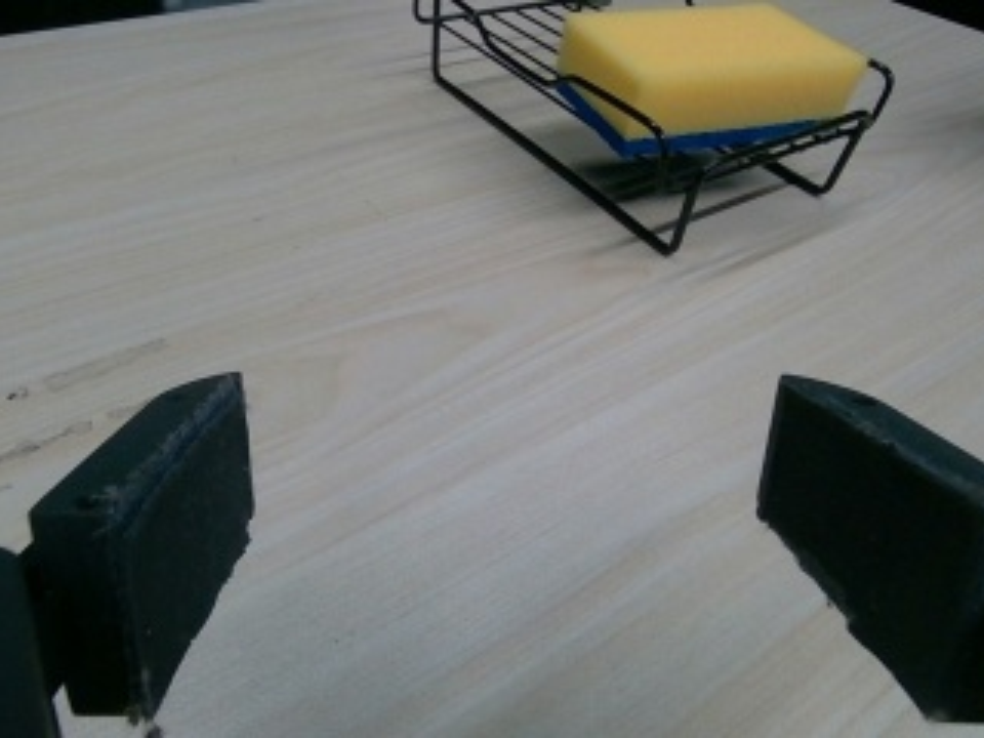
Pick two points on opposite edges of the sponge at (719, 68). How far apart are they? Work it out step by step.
Physical span ≈ 12.4 cm
Edge pixels: (570, 76), (865, 62)
Span in pixels = √((865 - 570)² + (76 - 62)²) = 295 px
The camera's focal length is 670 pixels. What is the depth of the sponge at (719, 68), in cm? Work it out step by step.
Depth = focal length · physical span / span in pixels = 670 · 12.4 / 295 = 28.2 cm
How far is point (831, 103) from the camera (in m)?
0.287
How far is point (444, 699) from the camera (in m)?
0.162
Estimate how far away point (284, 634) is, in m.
0.171
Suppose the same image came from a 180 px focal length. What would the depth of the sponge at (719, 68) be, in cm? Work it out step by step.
Depth = focal length · physical span / span in pixels = 180 · 12.4 / 295 = 7.6 cm
